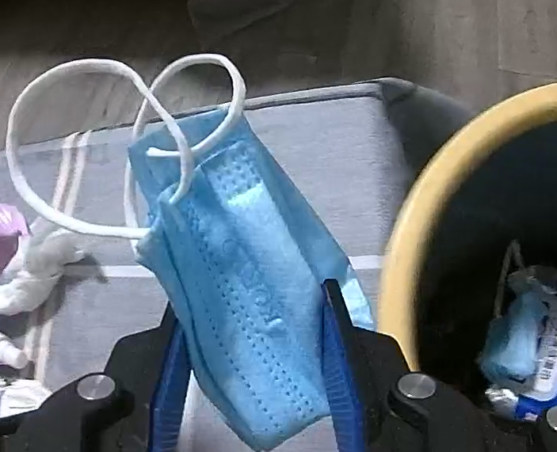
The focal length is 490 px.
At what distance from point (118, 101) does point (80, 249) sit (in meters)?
0.424

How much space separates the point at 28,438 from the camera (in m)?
0.069

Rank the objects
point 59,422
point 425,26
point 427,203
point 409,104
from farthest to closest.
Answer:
point 425,26, point 409,104, point 427,203, point 59,422

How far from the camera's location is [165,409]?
0.079 meters

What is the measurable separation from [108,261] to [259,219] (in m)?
0.229

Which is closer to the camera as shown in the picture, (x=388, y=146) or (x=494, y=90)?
(x=388, y=146)

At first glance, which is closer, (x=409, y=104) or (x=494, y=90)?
(x=409, y=104)

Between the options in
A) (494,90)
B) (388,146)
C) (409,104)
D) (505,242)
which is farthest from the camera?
(494,90)

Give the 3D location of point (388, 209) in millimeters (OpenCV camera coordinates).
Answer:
(63, -9, 274)

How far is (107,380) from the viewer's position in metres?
0.079

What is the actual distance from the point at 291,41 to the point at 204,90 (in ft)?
0.457

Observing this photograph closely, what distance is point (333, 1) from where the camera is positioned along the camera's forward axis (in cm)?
64.7

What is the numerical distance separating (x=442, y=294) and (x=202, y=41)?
1.668ft

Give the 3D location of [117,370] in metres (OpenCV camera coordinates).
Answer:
(-0.030, 0.028, 0.086)

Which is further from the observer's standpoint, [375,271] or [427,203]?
[375,271]

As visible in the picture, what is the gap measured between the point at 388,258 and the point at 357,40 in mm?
463

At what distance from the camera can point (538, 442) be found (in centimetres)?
6.7

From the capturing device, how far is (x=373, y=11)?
2.046 feet

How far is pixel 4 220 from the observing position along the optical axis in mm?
151

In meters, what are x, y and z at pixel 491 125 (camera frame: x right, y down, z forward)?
(0.116, -0.052, 0.242)

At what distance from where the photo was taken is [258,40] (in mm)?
651

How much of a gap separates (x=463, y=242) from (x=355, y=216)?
0.347 feet

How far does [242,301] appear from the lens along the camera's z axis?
0.359 ft
